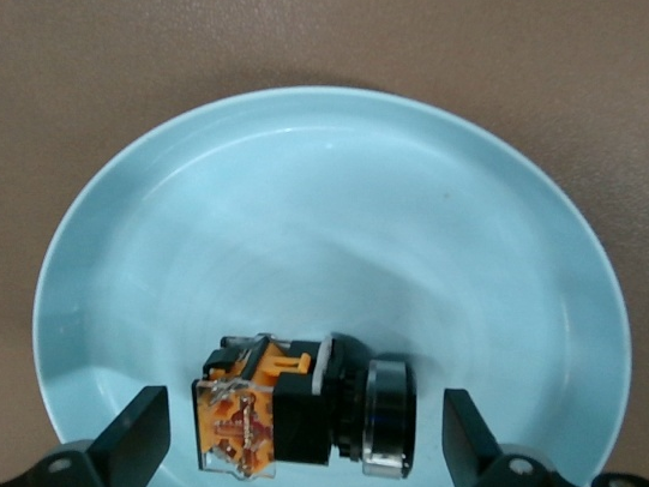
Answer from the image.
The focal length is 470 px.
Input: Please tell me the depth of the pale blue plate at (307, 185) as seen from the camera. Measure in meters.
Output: 0.14 meters
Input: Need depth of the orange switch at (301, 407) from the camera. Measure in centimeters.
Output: 14 centimeters
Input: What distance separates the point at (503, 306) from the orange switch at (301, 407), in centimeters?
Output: 7 centimeters
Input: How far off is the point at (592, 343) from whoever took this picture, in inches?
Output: 6 inches
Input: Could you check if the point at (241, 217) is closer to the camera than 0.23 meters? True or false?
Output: true
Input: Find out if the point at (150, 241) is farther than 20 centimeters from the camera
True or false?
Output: false
